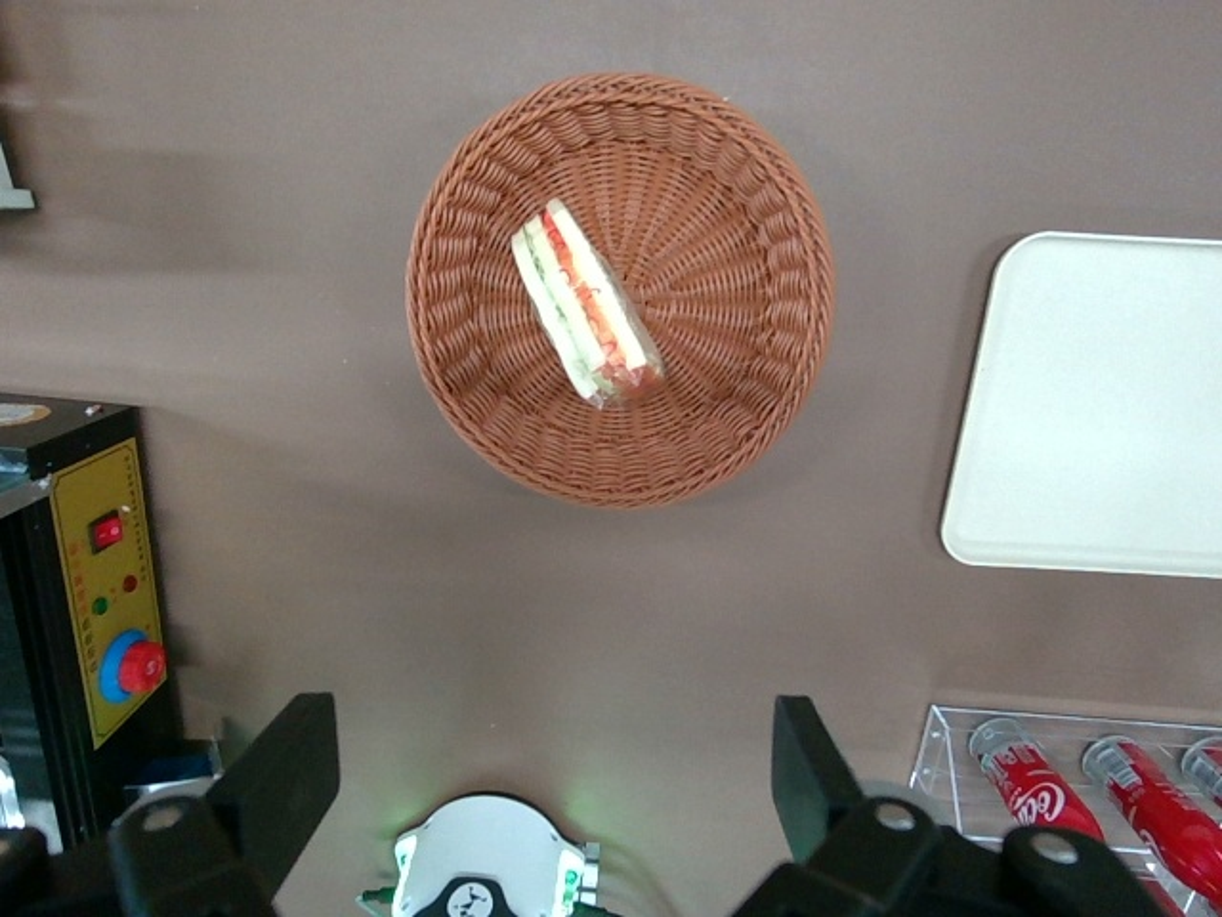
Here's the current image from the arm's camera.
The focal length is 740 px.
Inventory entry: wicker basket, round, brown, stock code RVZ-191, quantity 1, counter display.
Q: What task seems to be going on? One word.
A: Packing
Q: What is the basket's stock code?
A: RVZ-191
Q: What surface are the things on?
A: They are on a plain, grey-brown tabletop.
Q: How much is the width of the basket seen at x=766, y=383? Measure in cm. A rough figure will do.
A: The basket seen at x=766, y=383 is roughly 29 centimetres across.
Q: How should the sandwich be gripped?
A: Grip it gently across its narrow width so it doesn't get squashed.
